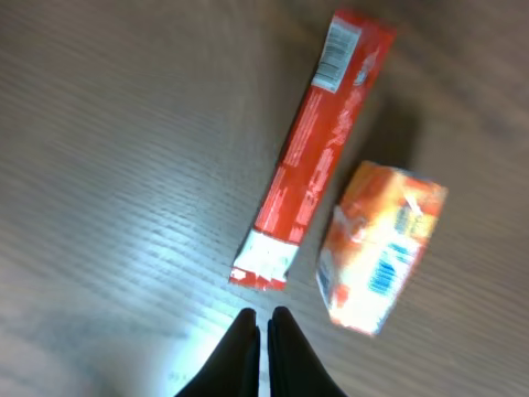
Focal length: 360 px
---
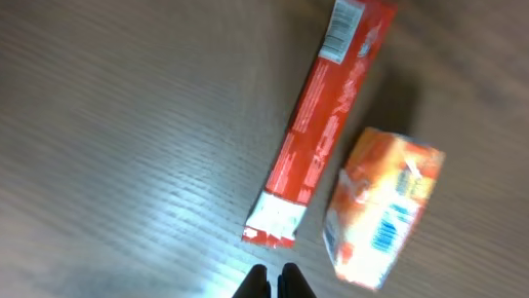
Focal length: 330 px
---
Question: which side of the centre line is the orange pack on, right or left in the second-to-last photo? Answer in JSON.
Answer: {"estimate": "right"}

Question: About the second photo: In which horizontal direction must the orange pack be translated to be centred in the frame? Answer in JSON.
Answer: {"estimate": "left"}

